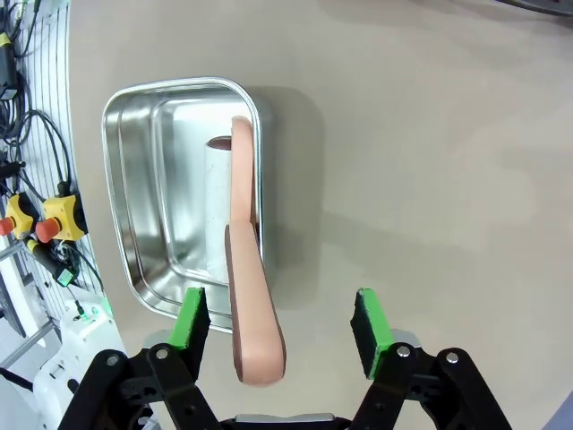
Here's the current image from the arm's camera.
> How much distance separates the camera from the pan seen at (135, 179)? [meters]
Around 0.247 m
> Depth estimate for the pink handle seen at (251, 304), please. [meters]
Around 0.125 m
> Identify whichever of the spot at pixel (534, 176) and the spot at pixel (447, 325) lies farther from the camera.
The spot at pixel (447, 325)
> The spot at pixel (412, 59) vs the spot at pixel (97, 249), which is nearer the lens?
The spot at pixel (412, 59)
> For the spot at pixel (165, 65) and the spot at pixel (66, 348), whose distance to the camera is larger?
The spot at pixel (66, 348)
> How far is the spot at pixel (163, 219) from me, looking through this camera? [meters]
Around 0.281 m
